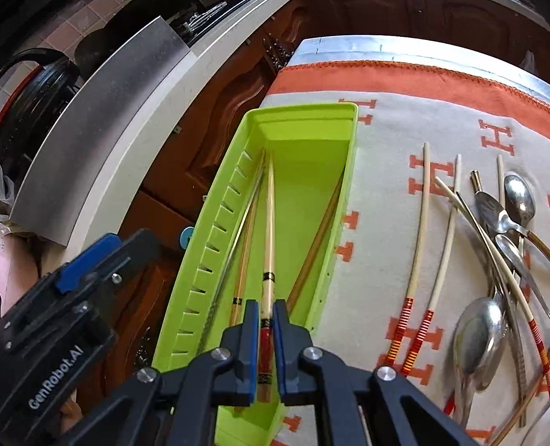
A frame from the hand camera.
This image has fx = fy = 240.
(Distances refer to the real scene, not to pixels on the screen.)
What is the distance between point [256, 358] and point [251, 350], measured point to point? 4 mm
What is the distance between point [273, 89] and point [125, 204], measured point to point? 256 mm
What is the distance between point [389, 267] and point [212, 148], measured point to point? 315 mm
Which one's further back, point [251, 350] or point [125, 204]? point [125, 204]
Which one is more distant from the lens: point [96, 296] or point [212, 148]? point [212, 148]
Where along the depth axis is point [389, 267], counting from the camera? 169 mm
